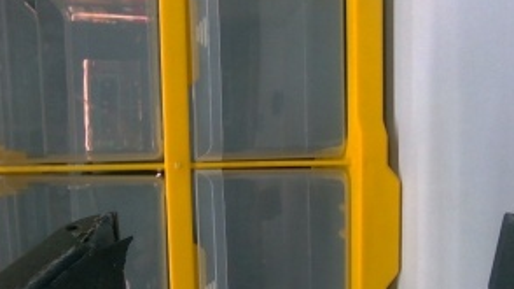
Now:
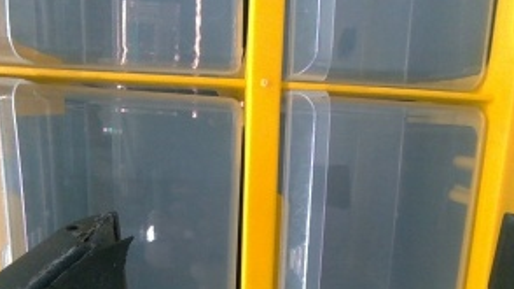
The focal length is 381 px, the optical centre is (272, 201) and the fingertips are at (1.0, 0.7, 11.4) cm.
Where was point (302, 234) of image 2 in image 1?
[213, 272]
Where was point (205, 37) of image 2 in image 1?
[136, 134]
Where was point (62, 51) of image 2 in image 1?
[26, 153]
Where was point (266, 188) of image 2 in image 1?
[185, 240]
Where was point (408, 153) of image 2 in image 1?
[298, 204]
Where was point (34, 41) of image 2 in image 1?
[5, 147]
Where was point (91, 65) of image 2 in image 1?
[50, 160]
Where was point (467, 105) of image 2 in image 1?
[332, 169]
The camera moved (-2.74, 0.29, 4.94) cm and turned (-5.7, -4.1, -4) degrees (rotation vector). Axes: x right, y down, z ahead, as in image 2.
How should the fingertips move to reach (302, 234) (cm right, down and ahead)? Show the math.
In image 1: (213, 272)
Lens distortion: small
Corrected for the turn = (213, 272) rotated by (5.7, 4.1, 4) degrees = (238, 230)
Shift in x = 238 - 302 = -64 px
Pixels from centre = 238 - 272 = -34 px
Depth = (focal length · move right - pixels from centre · move ahead) / shift = (381 · (-2.74) - (-34) · 4.94) / (-64) = (-1043.94 - (-167.96)) / (-64) = -875.98 / (-64) = 13.7 cm
Right of the camera = (x - centre x) · depth / focal length = (302 - 272) · 13.7 / 381 = 1.1 cm
Down from the camera = (y - centre y) · depth / focal length = (234 - 201) · 13.7 / 381 = 1.2 cm
From the fingertips = (right, down, depth) - fingertips = (1.1, 1.2, 13.7) - (1.0, 0.7, 11.4) = (0.1, 0.5, 2.3) cm
If I closed now, would that point be between the fingertips? no
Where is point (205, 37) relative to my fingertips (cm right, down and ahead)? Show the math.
In image 1: (136, 134)
Lens distortion: small
Corrected for the turn = (136, 134) rotated by (5.7, 4.1, 4) degrees = (169, 88)
Shift in y = 88 - 37 = 51 px
Pixels from centre = 88 - 201 = -113 px
Depth = (focal length · move down - pixels from centre · move ahead) / shift = (381 · 0.29 - (-113) · 4.94) / 51 = (110.49 - (-558.22)) / 51 = 668.71 / 51 = 13.1 cm
Right of the camera = (x - centre x) · depth / focal length = (205 - 272) · 13.1 / 381 = -2.3 cm
Down from the camera = (y - centre y) · depth / focal length = (37 - 201) · 13.1 / 381 = -5.6 cm
From the fingertips = (right, down, depth) - fingertips = (-2.3, -5.6, 13.1) - (1.0, 0.7, 11.4) = (-3.3, -6.3, 1.7) cm
If I closed now, would that point be between the fingertips? no
